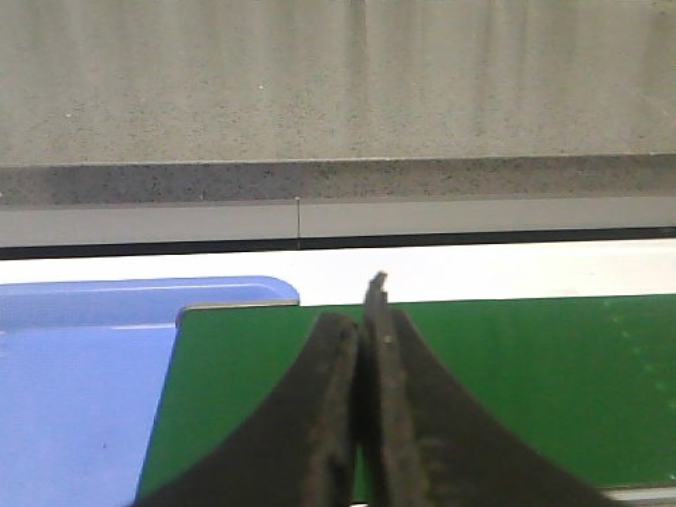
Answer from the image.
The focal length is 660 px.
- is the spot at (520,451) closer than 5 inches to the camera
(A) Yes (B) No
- A
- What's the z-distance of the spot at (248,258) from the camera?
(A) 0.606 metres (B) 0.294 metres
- A
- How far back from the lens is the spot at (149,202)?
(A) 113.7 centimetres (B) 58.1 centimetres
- B
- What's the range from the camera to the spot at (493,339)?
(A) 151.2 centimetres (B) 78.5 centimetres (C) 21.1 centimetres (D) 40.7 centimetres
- D
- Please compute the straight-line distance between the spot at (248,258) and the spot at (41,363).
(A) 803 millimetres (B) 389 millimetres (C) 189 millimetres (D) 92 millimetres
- C
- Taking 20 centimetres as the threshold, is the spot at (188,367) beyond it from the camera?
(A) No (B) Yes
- B
